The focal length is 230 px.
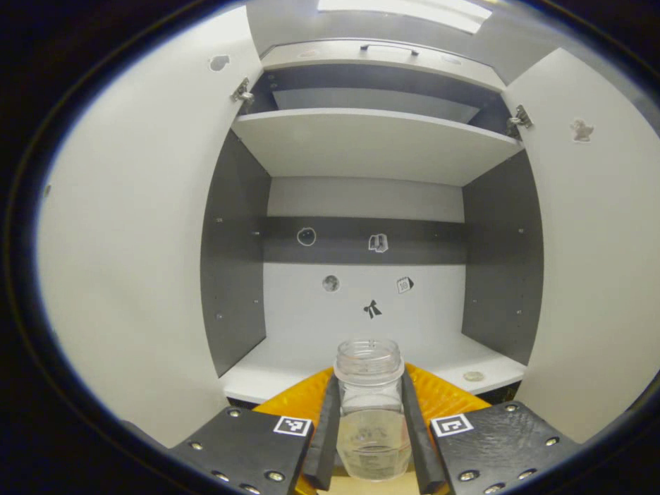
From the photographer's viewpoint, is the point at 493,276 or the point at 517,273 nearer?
the point at 517,273

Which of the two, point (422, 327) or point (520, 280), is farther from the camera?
point (422, 327)

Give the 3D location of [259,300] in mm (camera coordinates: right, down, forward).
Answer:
(-169, 138, 503)

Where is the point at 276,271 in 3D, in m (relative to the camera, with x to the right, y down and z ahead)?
(-0.131, 0.065, 0.529)

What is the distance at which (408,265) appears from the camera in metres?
0.511

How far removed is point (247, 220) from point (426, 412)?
1.451ft

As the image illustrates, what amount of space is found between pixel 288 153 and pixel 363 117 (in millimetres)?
188

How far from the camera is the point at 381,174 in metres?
0.505

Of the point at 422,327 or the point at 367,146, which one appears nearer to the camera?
the point at 367,146

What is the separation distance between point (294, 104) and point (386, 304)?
59.6 cm

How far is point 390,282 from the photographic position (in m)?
0.512

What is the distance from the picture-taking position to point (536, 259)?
0.797ft

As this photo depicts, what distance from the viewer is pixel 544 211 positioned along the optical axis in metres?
0.220

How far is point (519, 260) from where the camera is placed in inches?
11.38

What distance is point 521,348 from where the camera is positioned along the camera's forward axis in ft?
0.793

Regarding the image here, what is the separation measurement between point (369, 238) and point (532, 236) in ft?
1.154

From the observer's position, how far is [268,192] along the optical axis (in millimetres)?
538
